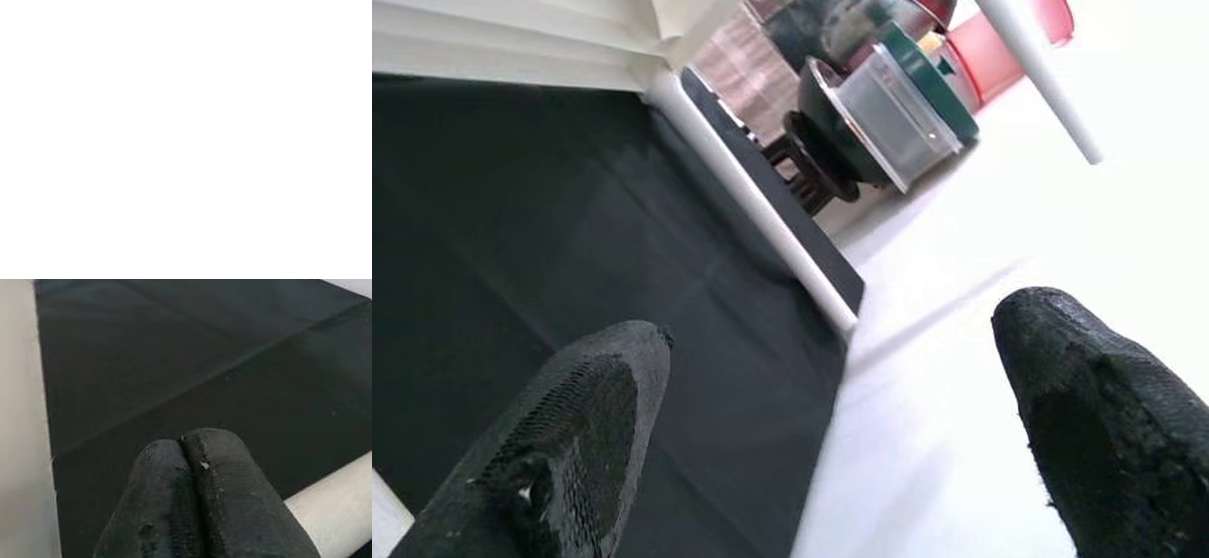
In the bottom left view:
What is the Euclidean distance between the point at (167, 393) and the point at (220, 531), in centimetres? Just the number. 37
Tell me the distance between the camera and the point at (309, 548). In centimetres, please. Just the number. 7
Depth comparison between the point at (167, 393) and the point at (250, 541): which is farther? point at (167, 393)
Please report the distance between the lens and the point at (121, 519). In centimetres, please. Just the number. 7
